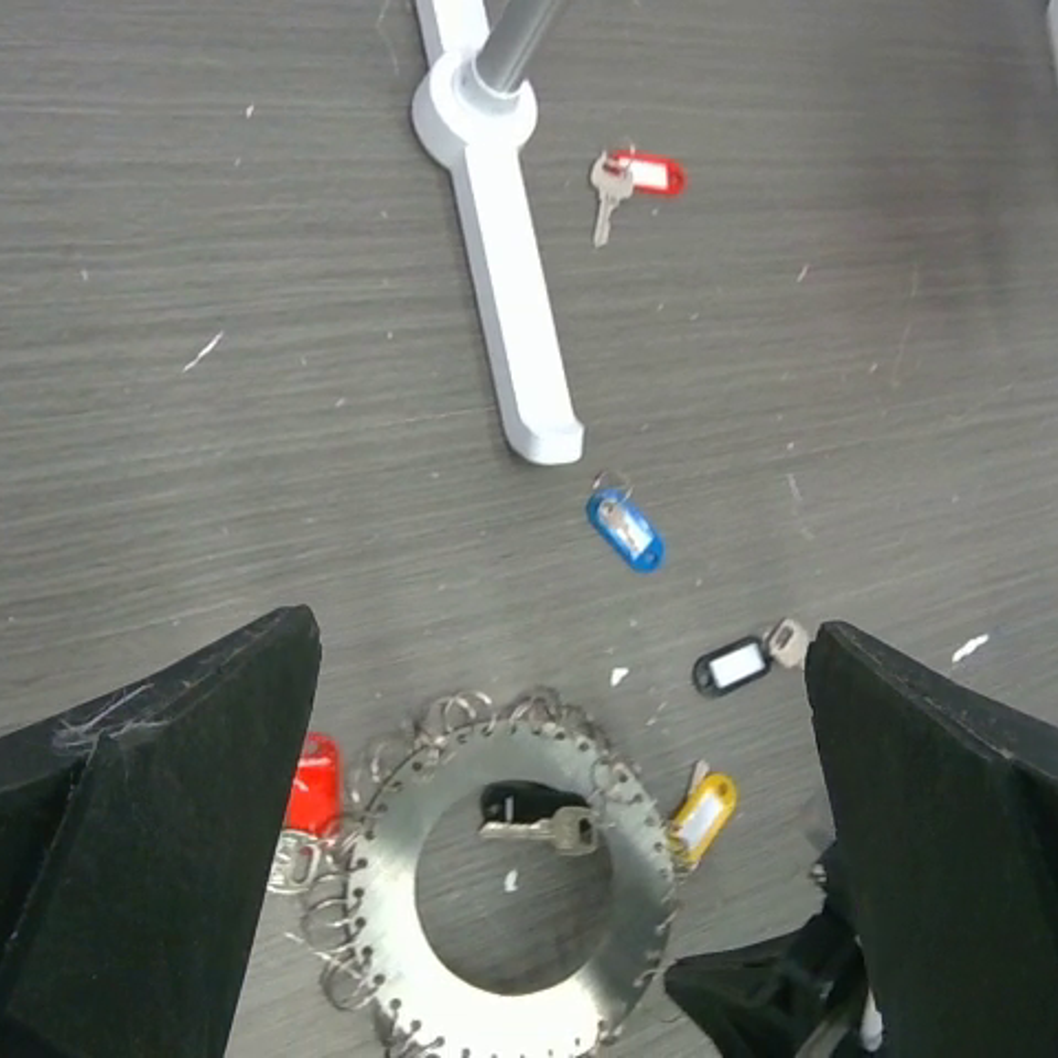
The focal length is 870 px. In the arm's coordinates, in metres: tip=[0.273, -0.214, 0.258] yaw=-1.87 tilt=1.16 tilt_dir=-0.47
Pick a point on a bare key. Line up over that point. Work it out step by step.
Bare key: at (569, 827)
Where the gripper would land: (346, 699)
Offset right in the image ≈ 0.105 m
Offset up in the image ≈ -0.055 m
Image right, in the arm's axes = (cos(yaw), sin(yaw)) = (cos(-1.87), sin(-1.87)) = (-0.295, -0.956)
Image up, in the arm's axes = (-sin(yaw), cos(yaw)) = (0.956, -0.295)
Move = offset right × image right + offset up × image up = 0.105 × (-0.295, -0.956) + (-0.055) × (0.956, -0.295) = (-0.084, -0.084) m
Target = tip + move = (0.273, -0.214) + (-0.084, -0.084) = (0.189, -0.298) m
Length of the move = √((-0.084)² + (-0.084)²) = 0.119 m
Lined up before the move (within 0.02 m)? 0.119 ≥ 0.02, so no
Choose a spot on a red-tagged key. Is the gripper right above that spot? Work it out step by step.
Red-tagged key: at (316, 805)
Where the gripper would land: (346, 699)
Offset right in the image ≈ -0.010 m
Offset up in the image ≈ -0.044 m
Image right, in the arm's axes = (cos(yaw), sin(yaw)) = (cos(-1.87), sin(-1.87)) = (-0.295, -0.956)
Image up, in the arm's axes = (-sin(yaw), cos(yaw)) = (0.956, -0.295)
Move = offset right × image right + offset up × image up = -0.010 × (-0.295, -0.956) + (-0.044) × (0.956, -0.295) = (-0.039, 0.023) m
Target = tip + move = (0.273, -0.214) + (-0.039, 0.023) = (0.234, -0.191) m
Length of the move = √((-0.039)² + 0.023²) = 0.045 m
Lined up (within 0.02 m)? 0.045 ≥ 0.02, so no
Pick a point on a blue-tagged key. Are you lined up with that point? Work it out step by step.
Blue-tagged key: at (613, 516)
Where the gripper would land: (346, 699)
Offset right in the image ≈ 0.124 m
Offset up in the image ≈ 0.094 m
Image right, in the arm's axes = (cos(yaw), sin(yaw)) = (cos(-1.87), sin(-1.87)) = (-0.295, -0.956)
Image up, in the arm's axes = (-sin(yaw), cos(yaw)) = (0.956, -0.295)
Move = offset right × image right + offset up × image up = 0.124 × (-0.295, -0.956) + 0.094 × (0.956, -0.295) = (0.053, -0.146) m
Target = tip + move = (0.273, -0.214) + (0.053, -0.146) = (0.326, -0.360) m
Length of the move = √(0.053² + (-0.146)²) = 0.155 m
Lined up (within 0.02 m)? 0.155 ≥ 0.02, so no
